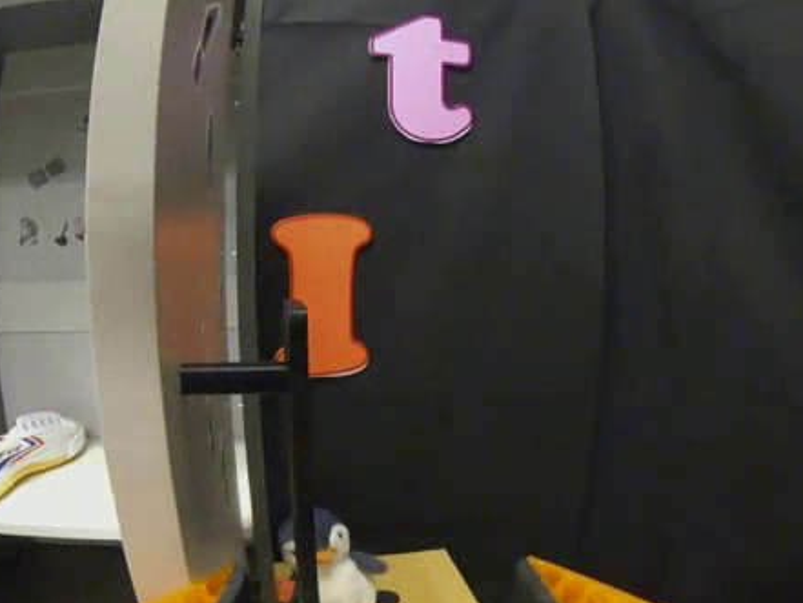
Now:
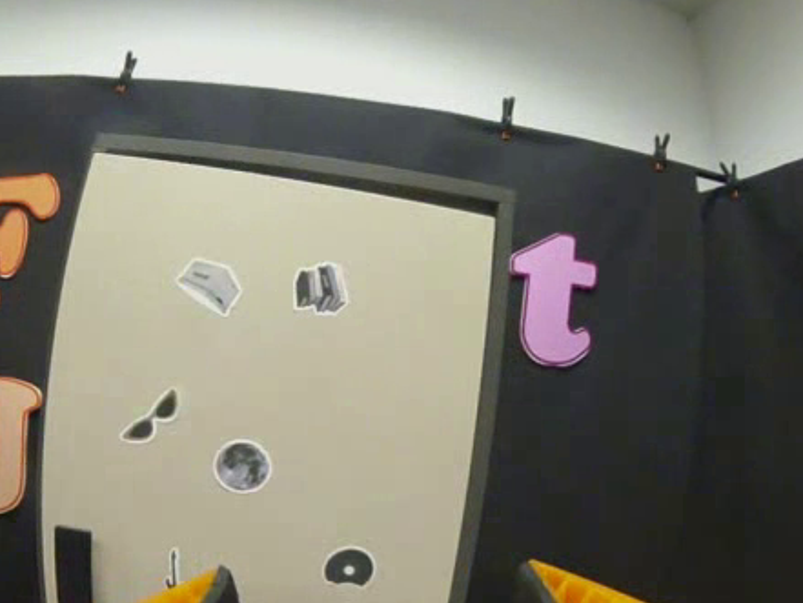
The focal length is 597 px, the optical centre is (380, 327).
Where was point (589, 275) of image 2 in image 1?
[461, 54]
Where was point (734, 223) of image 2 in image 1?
[627, 10]
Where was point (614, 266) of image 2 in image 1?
[491, 47]
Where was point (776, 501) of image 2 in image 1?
[700, 289]
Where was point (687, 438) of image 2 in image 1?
[596, 227]
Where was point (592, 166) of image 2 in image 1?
out of view
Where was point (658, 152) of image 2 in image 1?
out of view
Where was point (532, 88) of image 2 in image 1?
out of view
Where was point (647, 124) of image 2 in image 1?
out of view
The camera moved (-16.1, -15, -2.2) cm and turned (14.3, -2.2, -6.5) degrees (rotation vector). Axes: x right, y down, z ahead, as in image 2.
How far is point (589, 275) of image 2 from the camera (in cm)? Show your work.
Same point in image 1: (461, 54)
Lens distortion: too large to triangulate
Estimated depth ≈ 104.6 cm
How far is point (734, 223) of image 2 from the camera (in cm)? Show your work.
Same point in image 1: (627, 10)
Lens distortion: too large to triangulate
Estimated depth ≈ 102.9 cm
